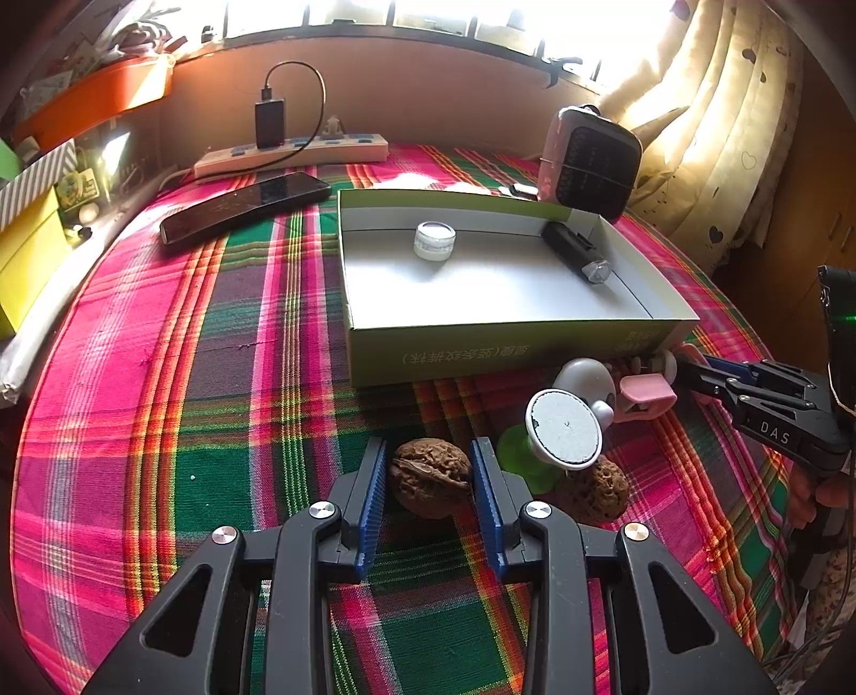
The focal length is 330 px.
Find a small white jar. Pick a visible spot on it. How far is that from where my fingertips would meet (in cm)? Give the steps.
Where the fingertips would meet: at (427, 449), depth ≈ 13.1 cm
Small white jar: at (435, 241), depth ≈ 20.6 cm
Ahead = object depth − fingertip depth = 20.6 − 13.1 = 7.5 cm
Right of the fingertips ≈ 0.5 cm
Down from the fingertips ≈ -11.5 cm
Total distance = √(ahead² + right² + down²) = √(7.5² + 0.5² + (-11.5)²) = 13.7 cm
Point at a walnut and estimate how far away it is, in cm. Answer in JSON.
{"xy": [431, 477], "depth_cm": 10.2}
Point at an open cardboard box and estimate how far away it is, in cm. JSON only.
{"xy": [482, 353], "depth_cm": 14.4}
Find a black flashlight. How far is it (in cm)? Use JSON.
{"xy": [575, 252], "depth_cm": 23.9}
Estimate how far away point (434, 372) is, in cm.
14.7
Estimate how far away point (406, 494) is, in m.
0.10
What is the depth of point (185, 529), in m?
0.09
